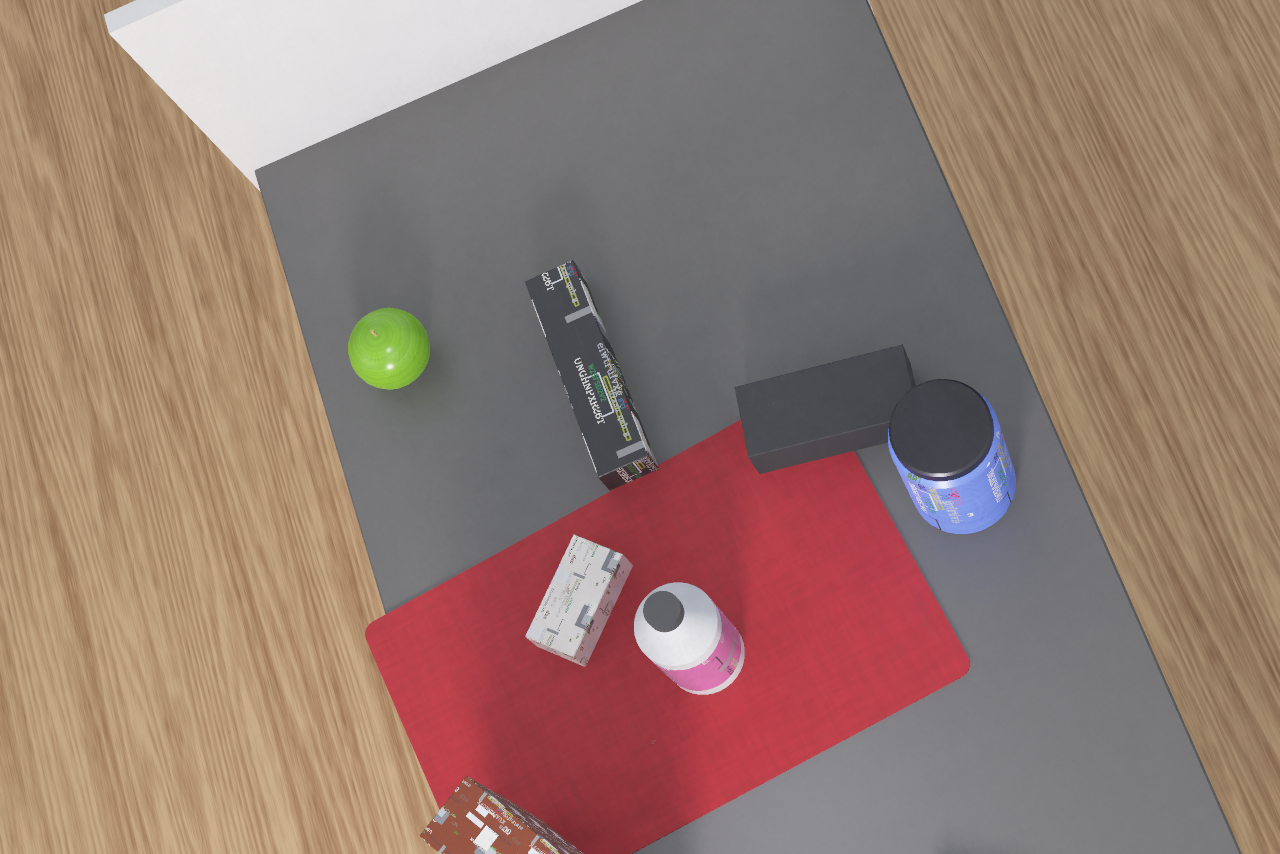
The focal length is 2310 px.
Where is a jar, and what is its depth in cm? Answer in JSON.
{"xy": [952, 456], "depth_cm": 177.1}
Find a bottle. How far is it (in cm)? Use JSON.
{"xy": [689, 638], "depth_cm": 180.8}
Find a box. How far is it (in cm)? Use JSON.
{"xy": [591, 376], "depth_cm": 199.3}
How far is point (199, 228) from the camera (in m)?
3.250
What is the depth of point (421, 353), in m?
2.041
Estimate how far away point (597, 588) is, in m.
1.929
